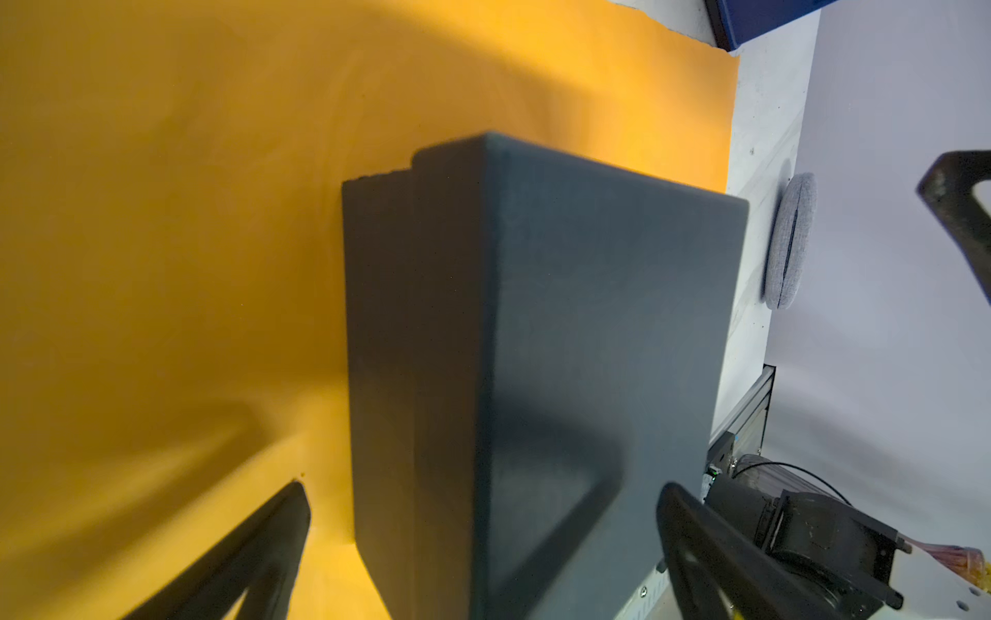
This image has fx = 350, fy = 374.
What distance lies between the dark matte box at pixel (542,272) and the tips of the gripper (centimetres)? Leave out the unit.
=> 6.4
